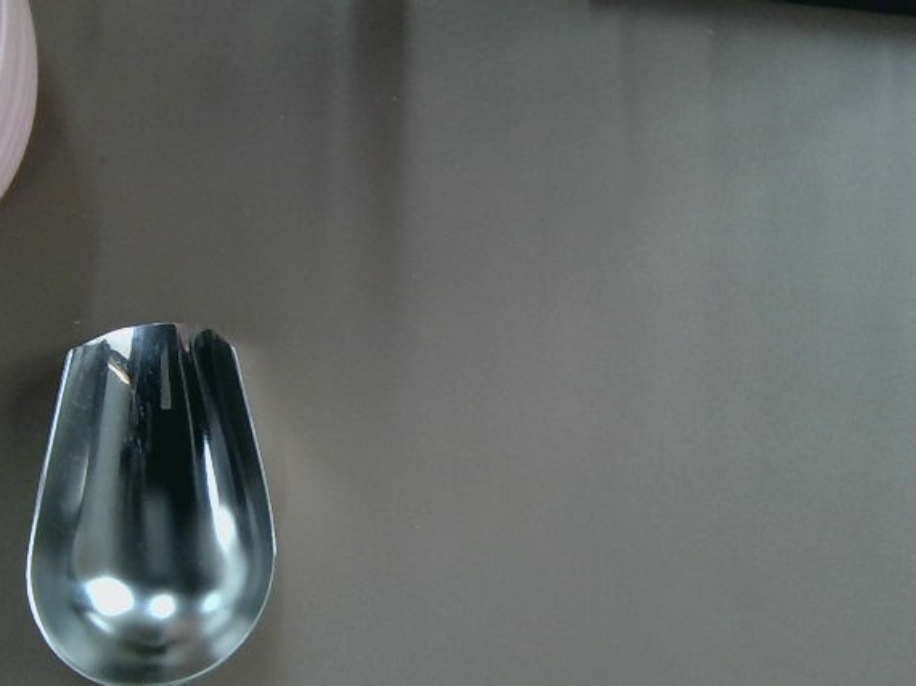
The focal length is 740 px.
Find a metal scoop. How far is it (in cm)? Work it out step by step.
Pixel: (151, 550)
Edge pixels: (34, 527), (272, 565)
Apparent size = √((272 - 34)² + (565 - 527)²) = 241 px
True size ≈ 9.7 cm
Distance = focal length · true size / apparent size = 740 · 9.7 / 241 = 29.8 cm
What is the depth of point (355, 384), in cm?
33.8
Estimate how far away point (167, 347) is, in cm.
32.1
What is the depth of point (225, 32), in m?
0.331
